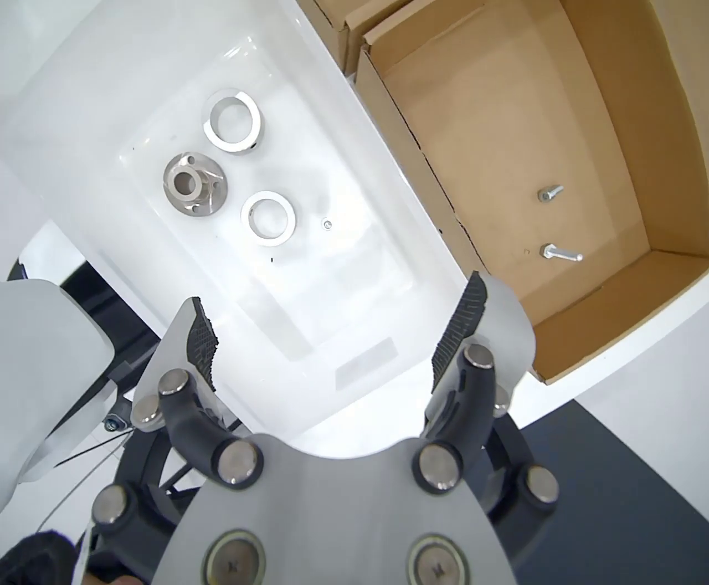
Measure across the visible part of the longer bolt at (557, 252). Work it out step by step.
Actual size ≈ 3.7 cm
Endpoints: (540, 250), (582, 255)
Size in pixels = √((582 − 540)² + (255 − 250)²) = 42 px
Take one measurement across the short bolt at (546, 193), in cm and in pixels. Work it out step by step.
Actual size ≈ 2.5 cm
Endpoints: (538, 197), (563, 188)
Size in pixels = √((563 − 538)² + (197 − 188)²) = 27 px
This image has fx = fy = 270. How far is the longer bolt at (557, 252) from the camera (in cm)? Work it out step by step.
Distance from the camera = focal length × actual size ÷ size in pixels = 270 × 3.7 ÷ 42 = 23.8 cm
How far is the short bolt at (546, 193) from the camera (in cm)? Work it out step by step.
Distance from the camera = focal length × actual size ÷ size in pixels = 270 × 2.5 ÷ 27 = 25.0 cm
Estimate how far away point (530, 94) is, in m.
0.226
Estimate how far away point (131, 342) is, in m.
0.658
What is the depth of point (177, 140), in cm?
23.4
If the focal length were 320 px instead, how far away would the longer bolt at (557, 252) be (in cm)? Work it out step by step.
Distance from the camera = focal length × actual size ÷ size in pixels = 320 × 3.7 ÷ 42 = 28.2 cm
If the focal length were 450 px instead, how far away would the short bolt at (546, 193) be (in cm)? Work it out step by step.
Distance from the camera = focal length × actual size ÷ size in pixels = 450 × 2.5 ÷ 27 = 41.7 cm
